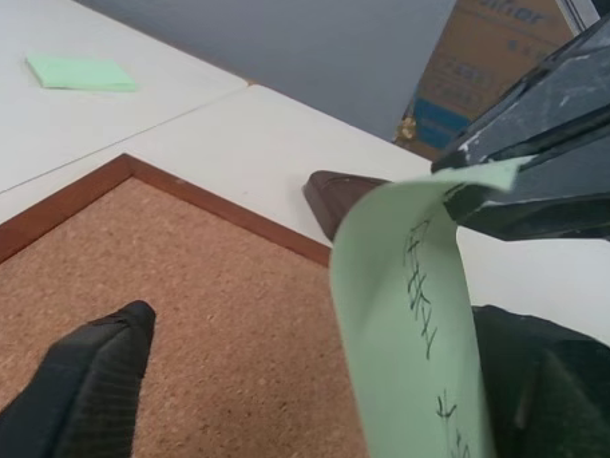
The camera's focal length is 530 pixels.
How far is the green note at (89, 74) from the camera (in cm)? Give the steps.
True span ≈ 8.0 cm
Edges: (33, 70), (129, 77)
Span in the image = √((129 − 33)² + (77 − 70)²) = 96 px
Depth = focal length × true span / span in the image = 530 × 8.0 / 96 = 44.2 cm
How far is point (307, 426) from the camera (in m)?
0.207
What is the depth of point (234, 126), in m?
0.452
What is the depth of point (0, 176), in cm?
29.7
